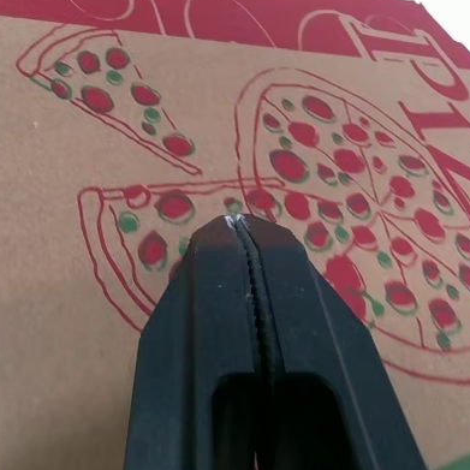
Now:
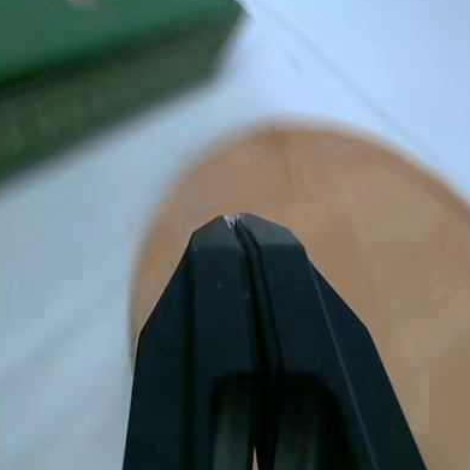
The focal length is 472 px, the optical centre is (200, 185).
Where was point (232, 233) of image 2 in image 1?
on the gripper
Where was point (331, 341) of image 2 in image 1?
on the gripper
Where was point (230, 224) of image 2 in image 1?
on the gripper
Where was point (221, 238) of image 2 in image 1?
on the gripper
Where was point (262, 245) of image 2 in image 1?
on the gripper
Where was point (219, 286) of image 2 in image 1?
on the gripper
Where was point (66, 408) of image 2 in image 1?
out of view
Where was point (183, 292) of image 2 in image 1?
on the gripper
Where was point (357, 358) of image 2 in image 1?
on the gripper
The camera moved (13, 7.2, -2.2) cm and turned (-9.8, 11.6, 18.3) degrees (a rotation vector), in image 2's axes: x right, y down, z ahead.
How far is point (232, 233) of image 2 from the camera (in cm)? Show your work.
Match in image 1: it moves with the camera, so can't triangulate
Depth ≈ 8.1 cm
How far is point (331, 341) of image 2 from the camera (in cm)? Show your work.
Match in image 1: it moves with the camera, so can't triangulate
Depth ≈ 6.2 cm
